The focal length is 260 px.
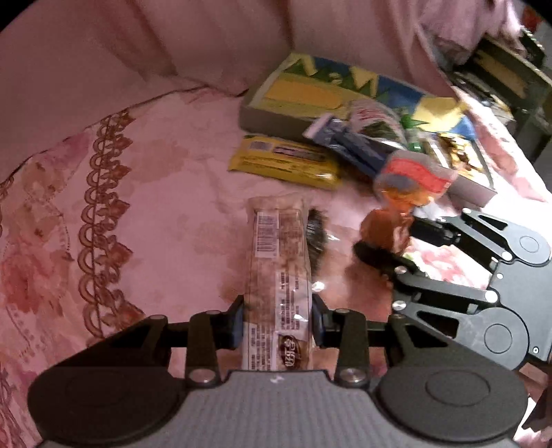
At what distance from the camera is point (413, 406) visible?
0.143ft

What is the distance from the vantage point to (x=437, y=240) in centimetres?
16.9

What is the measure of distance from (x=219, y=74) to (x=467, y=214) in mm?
419

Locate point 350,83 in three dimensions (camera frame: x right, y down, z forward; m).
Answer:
(0.132, -0.282, 0.389)

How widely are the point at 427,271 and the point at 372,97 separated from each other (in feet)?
1.07

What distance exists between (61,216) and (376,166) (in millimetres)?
314

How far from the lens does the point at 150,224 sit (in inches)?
7.69

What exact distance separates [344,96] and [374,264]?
1.041 ft

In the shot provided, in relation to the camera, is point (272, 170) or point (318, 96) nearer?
point (272, 170)

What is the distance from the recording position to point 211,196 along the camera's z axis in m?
0.22

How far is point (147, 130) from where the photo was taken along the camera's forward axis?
0.845 feet

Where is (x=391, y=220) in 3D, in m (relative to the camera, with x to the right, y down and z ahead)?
(0.082, -0.014, 0.171)

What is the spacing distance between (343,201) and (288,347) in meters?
0.16

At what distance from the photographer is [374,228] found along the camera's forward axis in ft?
0.59

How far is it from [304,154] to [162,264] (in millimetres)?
170

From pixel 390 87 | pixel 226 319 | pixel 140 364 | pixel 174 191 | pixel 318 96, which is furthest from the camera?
pixel 390 87

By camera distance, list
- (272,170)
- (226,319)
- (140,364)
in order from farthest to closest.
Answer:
1. (272,170)
2. (226,319)
3. (140,364)

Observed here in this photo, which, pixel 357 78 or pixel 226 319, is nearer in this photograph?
pixel 226 319

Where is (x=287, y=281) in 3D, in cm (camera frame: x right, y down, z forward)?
(0.5, 2.3, 13.9)

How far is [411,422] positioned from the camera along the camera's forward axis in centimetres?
3.9

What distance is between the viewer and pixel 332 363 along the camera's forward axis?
15.9 centimetres

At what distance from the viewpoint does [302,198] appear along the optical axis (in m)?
0.17

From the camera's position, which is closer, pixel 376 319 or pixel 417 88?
pixel 376 319
